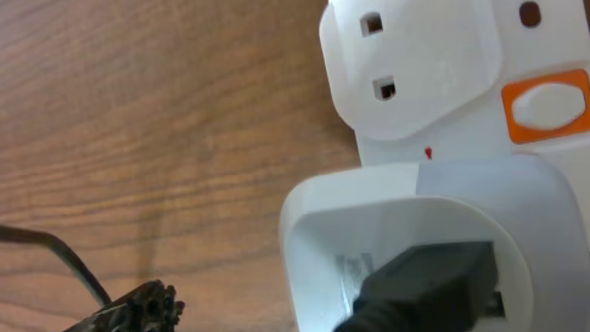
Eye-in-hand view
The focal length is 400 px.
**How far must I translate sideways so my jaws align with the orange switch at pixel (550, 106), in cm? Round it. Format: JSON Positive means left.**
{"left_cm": -5}

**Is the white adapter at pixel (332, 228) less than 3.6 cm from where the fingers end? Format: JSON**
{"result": true}

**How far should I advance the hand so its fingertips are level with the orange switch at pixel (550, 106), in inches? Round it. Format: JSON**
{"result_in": 1}

